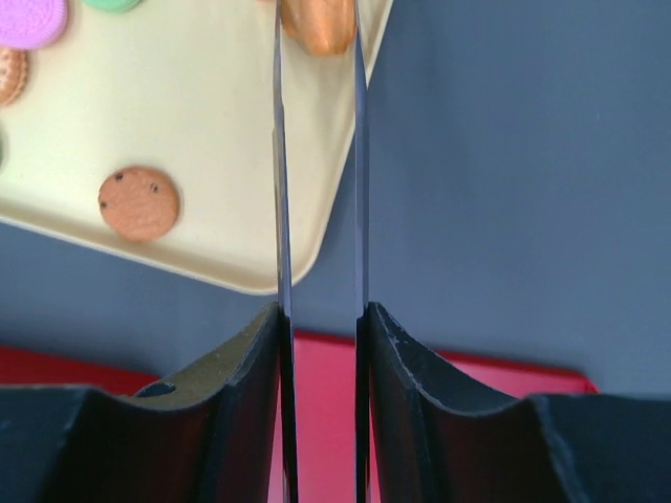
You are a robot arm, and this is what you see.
* **measured fingertip distance to the pink cookie at column 31, row 23:** 20.3 cm
* **left/right shift for the orange cookie at column 138, row 198:** 10.3 cm to the left
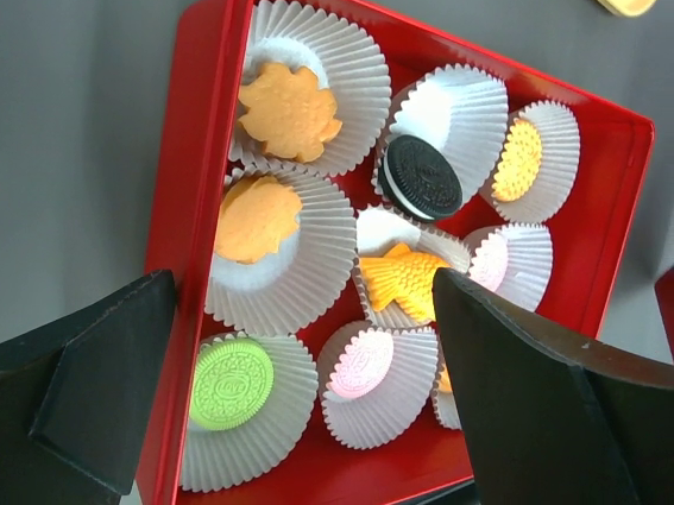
* **measured fingertip distance to the pink cookie at column 363, row 365:** 12.2 cm
* **left/right shift for the black cookie at column 419, row 181:** 5.5 cm to the right
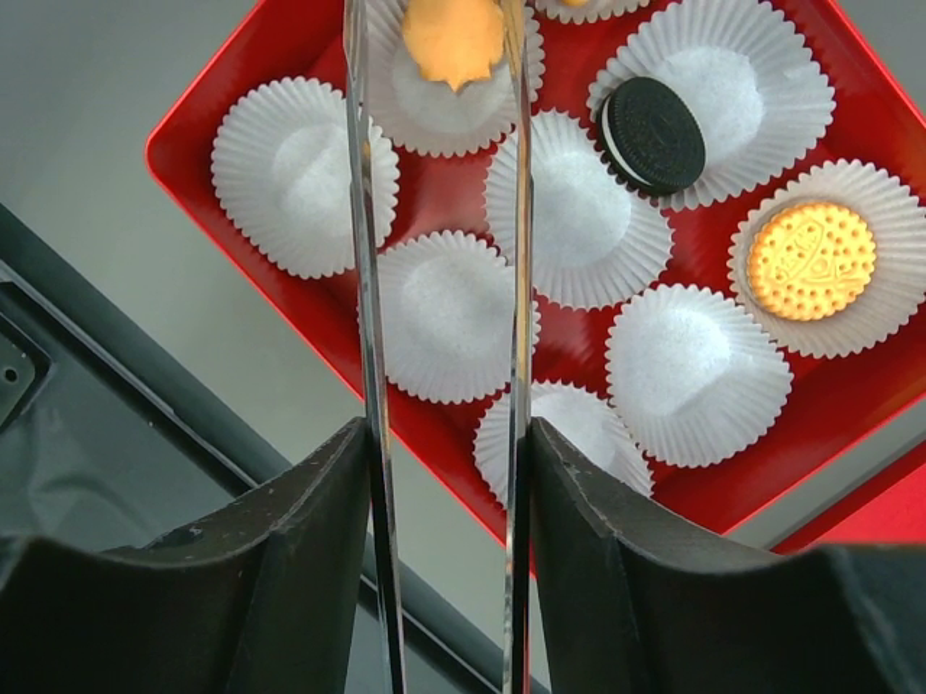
* **measured fingertip distance to the white paper cup at column 699, row 382:** 14.4 cm
* **left/right shift for the tray at column 844, row 398:** 15.1 cm to the right
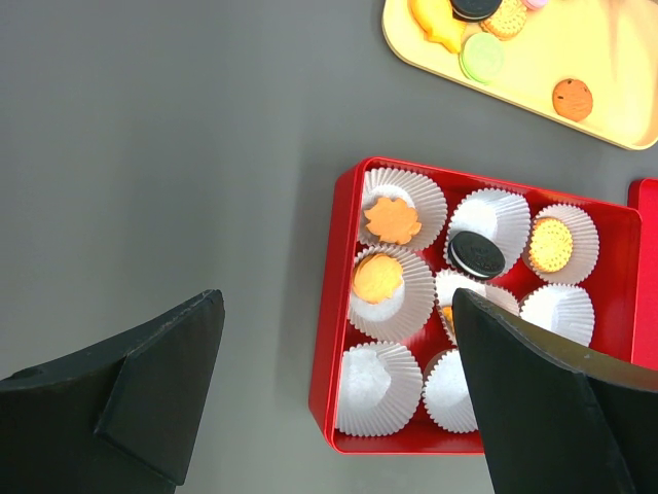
* **measured fingertip distance to the tray at column 597, row 41:** 41.8 cm
* **left/right shift for the red box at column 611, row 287:** 23.7 cm to the right
